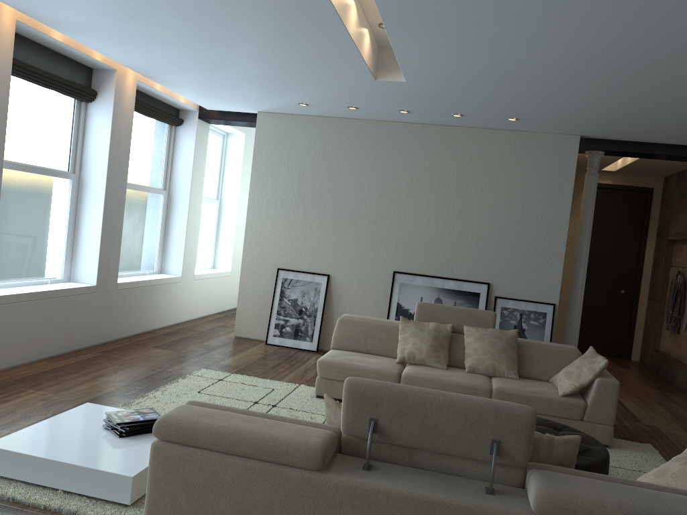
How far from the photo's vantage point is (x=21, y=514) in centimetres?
292

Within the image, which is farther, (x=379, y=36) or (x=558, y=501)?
(x=379, y=36)

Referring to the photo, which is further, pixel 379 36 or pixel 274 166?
pixel 274 166

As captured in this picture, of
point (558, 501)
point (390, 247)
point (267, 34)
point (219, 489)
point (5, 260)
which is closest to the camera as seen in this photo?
point (558, 501)

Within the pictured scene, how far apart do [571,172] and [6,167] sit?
5.99 meters

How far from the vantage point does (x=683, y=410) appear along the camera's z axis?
6633mm

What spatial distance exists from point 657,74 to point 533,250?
294 centimetres

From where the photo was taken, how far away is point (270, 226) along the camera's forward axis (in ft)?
25.6

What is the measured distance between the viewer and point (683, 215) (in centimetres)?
840

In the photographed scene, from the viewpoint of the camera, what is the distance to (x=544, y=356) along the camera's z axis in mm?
5579

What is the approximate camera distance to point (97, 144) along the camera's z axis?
253 inches

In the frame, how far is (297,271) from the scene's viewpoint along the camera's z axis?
25.3 ft

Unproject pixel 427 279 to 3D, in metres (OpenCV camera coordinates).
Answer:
(1.03, 0.27, 7.36)

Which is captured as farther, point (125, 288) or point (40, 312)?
point (125, 288)

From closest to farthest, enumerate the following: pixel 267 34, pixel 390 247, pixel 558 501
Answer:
pixel 558 501
pixel 267 34
pixel 390 247

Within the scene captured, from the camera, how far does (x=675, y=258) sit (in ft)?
29.0

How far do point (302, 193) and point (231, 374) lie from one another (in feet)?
8.98

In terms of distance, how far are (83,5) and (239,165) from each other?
567cm

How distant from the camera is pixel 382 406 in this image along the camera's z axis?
2.47m

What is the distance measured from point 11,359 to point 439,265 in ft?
15.4

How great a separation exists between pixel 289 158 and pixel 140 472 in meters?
5.21

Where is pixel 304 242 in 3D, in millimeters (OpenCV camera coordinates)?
(-508, -195, 7704)

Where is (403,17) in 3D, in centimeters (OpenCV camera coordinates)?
(39, -157, 389)
